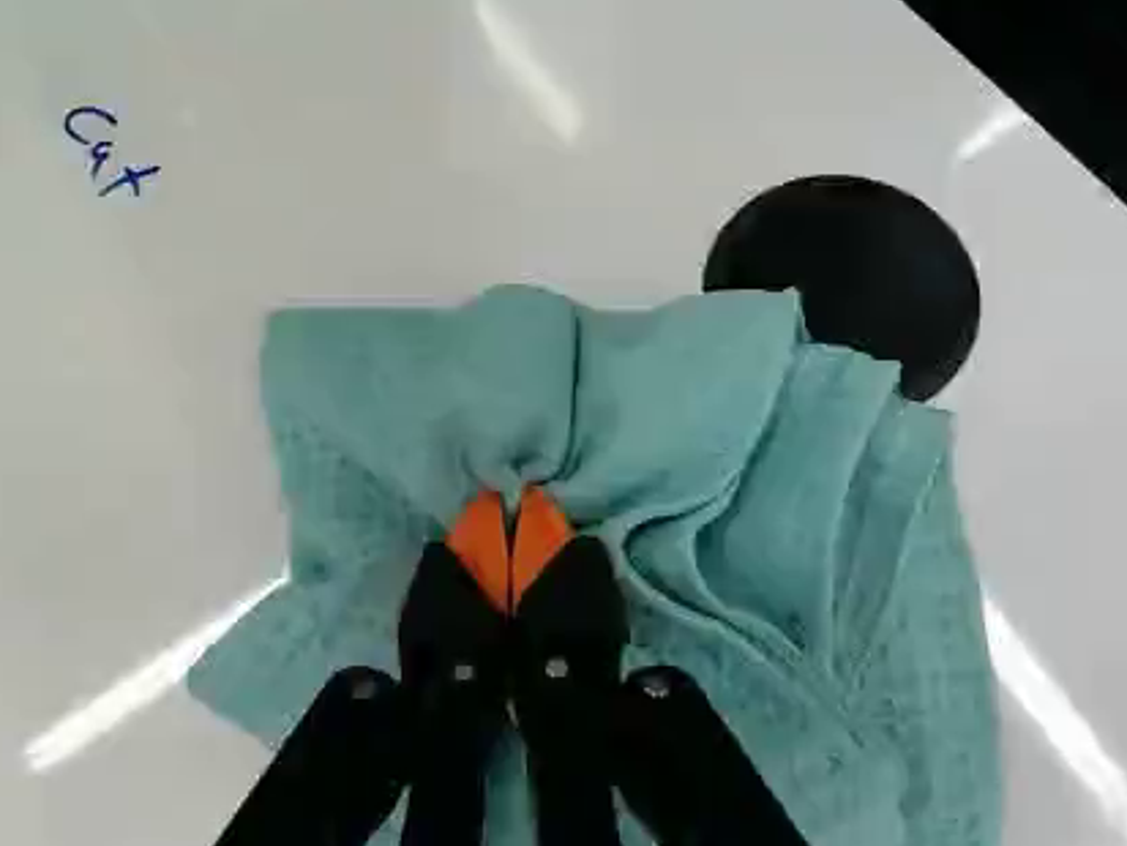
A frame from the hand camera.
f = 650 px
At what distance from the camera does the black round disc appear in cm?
Maybe 21.9 cm.
